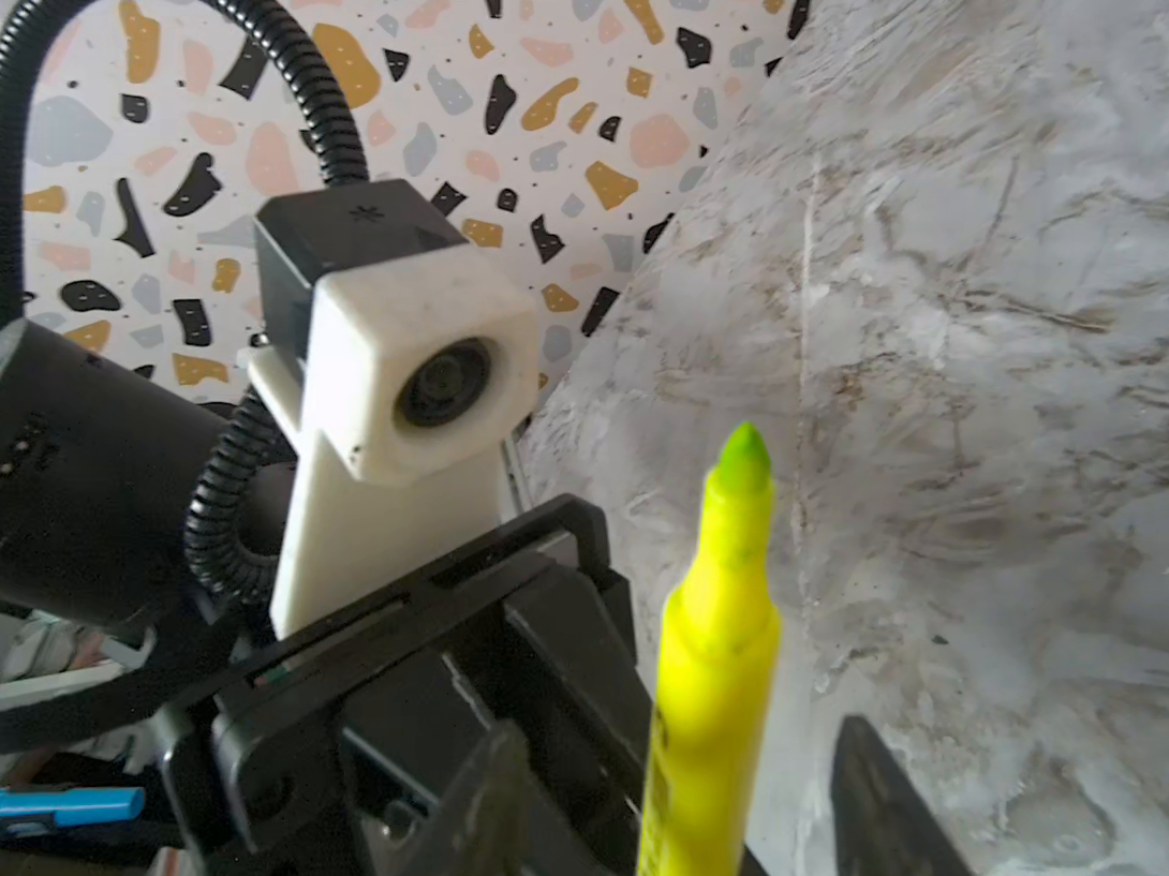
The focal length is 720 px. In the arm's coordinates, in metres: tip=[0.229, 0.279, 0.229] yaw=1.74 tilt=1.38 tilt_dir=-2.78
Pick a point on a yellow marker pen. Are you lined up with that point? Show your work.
Yellow marker pen: pixel (718, 652)
Where the gripper would land, going straight down: (672, 757)
Error right in the picture: about 0.016 m
Error up in the picture: about 0.004 m
Picture right, in the arm's axes = (cos(yaw), sin(yaw)) = (cos(1.74), sin(1.74)) = (-0.168, 0.986)
Picture up, in the arm's axes = (-sin(yaw), cos(yaw)) = (-0.986, -0.168)
Move = error right * picture right + error up * picture up = 0.016 * (-0.168, 0.986) + 0.004 * (-0.986, -0.168) = (-0.007, 0.015) m
Goal = tip + move = (0.229, 0.279) + (-0.007, 0.015) = (0.222, 0.294) m
Length of the move = sqrt((-0.007)^2 + 0.015^2) = 0.017 m
Lined up (within 0.02 m)? 0.017 < 0.02, so yes
